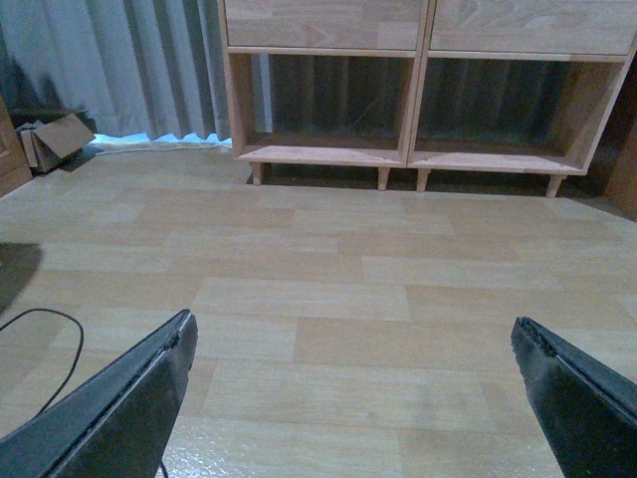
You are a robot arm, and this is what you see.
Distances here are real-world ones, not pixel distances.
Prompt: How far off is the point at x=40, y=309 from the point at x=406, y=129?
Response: 3.8 ft

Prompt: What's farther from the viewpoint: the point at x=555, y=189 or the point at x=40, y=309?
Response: The point at x=555, y=189

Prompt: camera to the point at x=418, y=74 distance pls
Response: 4.0 ft

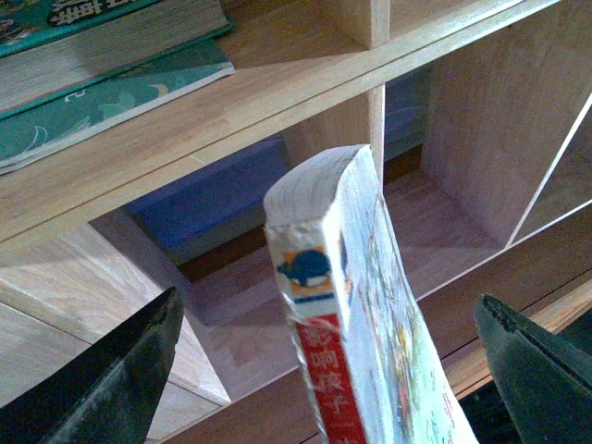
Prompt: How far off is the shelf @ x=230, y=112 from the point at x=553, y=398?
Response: 0.8 ft

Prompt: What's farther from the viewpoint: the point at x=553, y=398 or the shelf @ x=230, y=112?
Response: The shelf @ x=230, y=112

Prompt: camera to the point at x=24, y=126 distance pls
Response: 0.9 ft

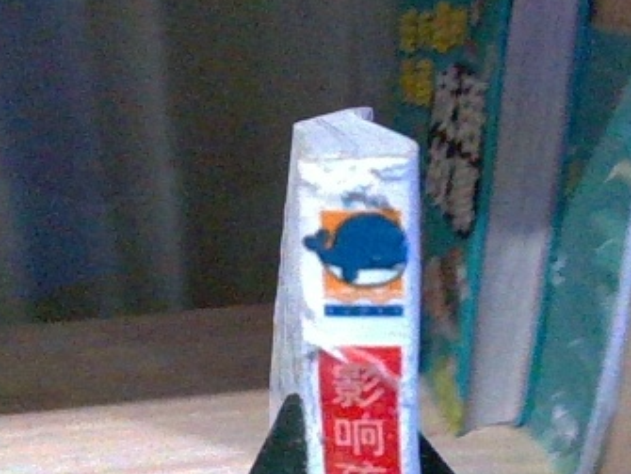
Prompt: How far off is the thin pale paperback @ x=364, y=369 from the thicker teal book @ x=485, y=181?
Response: 1.1 ft

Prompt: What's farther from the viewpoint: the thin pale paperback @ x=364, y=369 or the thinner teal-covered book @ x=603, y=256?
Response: The thinner teal-covered book

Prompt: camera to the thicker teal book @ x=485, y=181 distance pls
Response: 1.2 ft

